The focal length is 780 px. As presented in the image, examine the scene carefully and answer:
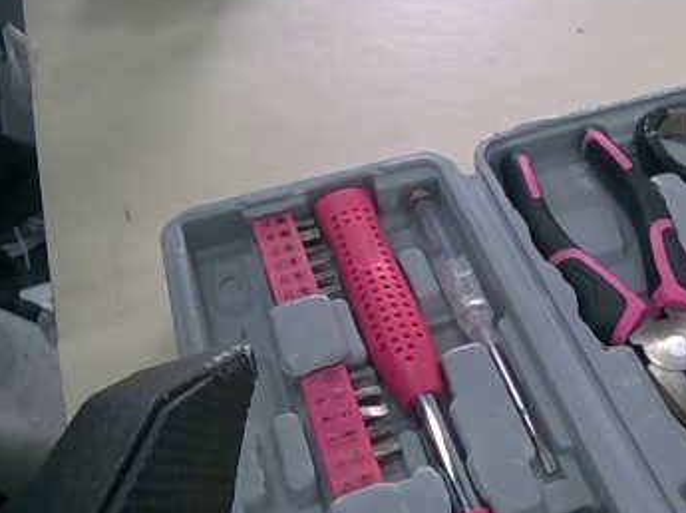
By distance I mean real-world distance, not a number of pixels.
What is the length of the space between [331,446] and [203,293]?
0.292 ft

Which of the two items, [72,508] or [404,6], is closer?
[72,508]

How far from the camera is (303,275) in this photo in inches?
11.70

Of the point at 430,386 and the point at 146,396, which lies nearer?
the point at 146,396

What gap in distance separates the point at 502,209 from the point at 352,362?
0.295 feet

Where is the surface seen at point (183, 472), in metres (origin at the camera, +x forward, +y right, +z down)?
(0.079, -0.016, 0.021)

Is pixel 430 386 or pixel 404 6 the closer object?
pixel 430 386

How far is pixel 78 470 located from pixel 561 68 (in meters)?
0.370

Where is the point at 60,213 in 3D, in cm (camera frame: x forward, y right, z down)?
(36.1, -12.1, -1.8)

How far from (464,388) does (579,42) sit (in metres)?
0.235

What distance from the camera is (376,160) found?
1.189 ft

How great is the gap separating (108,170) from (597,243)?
0.729ft

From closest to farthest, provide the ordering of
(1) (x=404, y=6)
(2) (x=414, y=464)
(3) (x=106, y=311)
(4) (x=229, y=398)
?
(4) (x=229, y=398)
(2) (x=414, y=464)
(3) (x=106, y=311)
(1) (x=404, y=6)

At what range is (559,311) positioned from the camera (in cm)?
27.2

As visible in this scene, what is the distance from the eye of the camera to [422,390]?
0.846 ft

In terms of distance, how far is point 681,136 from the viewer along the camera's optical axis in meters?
0.339

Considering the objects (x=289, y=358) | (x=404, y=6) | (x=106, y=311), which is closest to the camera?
(x=289, y=358)

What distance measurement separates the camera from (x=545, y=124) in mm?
336

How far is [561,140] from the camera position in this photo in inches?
13.27

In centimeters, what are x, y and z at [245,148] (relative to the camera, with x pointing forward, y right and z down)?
(37.7, -4.4, -5.0)

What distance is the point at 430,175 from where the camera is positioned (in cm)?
32.4

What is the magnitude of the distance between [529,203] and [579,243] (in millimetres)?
26

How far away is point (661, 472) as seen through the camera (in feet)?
0.746
